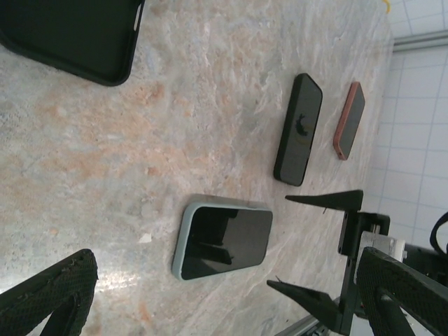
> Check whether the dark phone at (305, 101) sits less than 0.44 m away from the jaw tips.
Yes.
